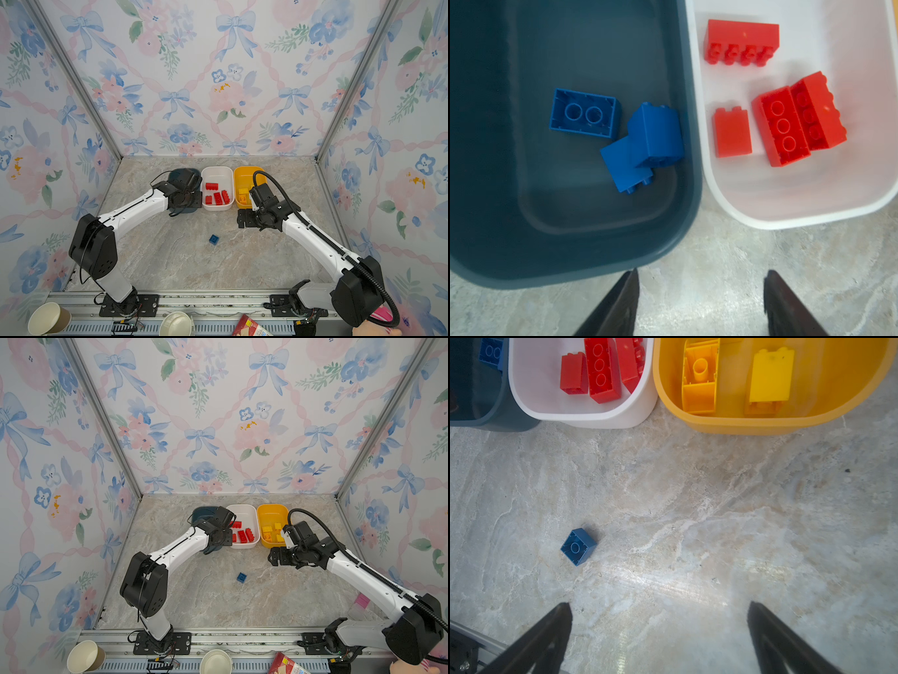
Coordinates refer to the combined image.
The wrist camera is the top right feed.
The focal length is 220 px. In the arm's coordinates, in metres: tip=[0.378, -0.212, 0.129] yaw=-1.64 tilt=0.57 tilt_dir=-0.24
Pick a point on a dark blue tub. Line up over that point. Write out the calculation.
Dark blue tub: at (459, 125)
Spot straight below the gripper: (684, 226)
Error right in the image ≈ -0.155 m
Error up in the image ≈ 0.075 m
Image right, in the arm's axes = (cos(yaw), sin(yaw)) = (cos(-1.64), sin(-1.64)) = (-0.069, -0.998)
Image up, in the arm's axes = (-sin(yaw), cos(yaw)) = (0.998, -0.069)
Move = error right × image right + error up × image up = -0.155 × (-0.069, -0.998) + 0.075 × (0.998, -0.069) = (0.086, 0.150) m
Target = tip + move = (0.378, -0.212) + (0.086, 0.150) = (0.464, -0.062) m
Length of the move = √(0.086² + 0.150²) = 0.173 m
Lined up before the move (within 0.02 m)? 0.173 ≥ 0.02, so no
